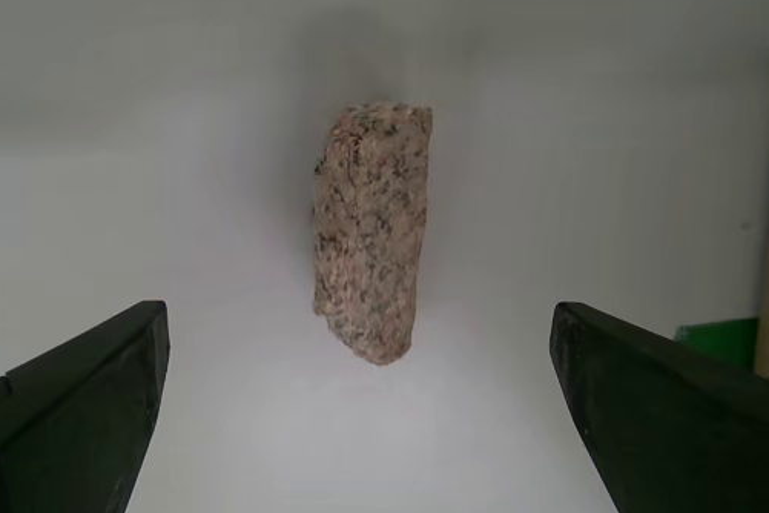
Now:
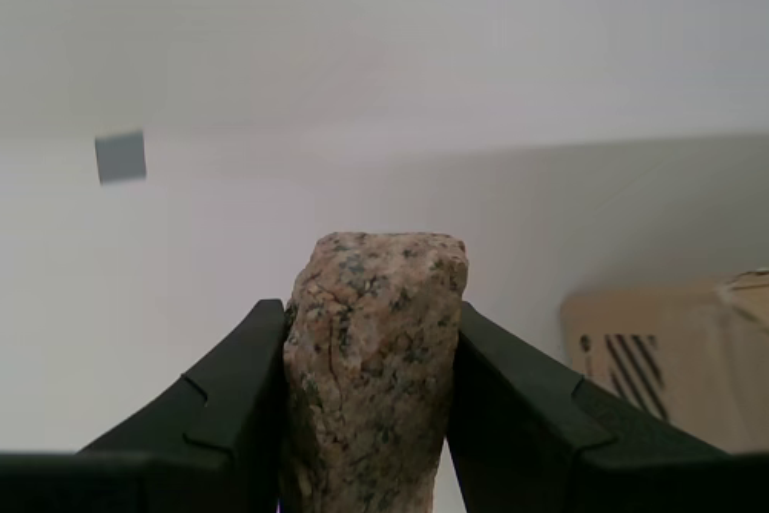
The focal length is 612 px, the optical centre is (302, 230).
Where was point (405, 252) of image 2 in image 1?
moved
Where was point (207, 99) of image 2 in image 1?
out of view
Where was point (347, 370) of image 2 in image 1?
moved
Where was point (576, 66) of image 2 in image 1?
out of view
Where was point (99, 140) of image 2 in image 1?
out of view
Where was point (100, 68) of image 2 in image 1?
out of view
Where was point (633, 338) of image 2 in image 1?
out of view
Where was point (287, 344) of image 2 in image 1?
on the gripper
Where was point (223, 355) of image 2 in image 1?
on the gripper
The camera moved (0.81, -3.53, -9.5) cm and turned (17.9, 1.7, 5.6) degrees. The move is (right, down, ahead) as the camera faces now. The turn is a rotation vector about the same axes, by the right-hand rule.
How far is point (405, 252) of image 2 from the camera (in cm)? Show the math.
In image 1: it moved, so can't triangulate
Estimated depth ≈ 8.2 cm
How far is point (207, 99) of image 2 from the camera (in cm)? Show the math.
In image 1: out of view, so can't triangulate
Estimated depth ≈ 26.0 cm
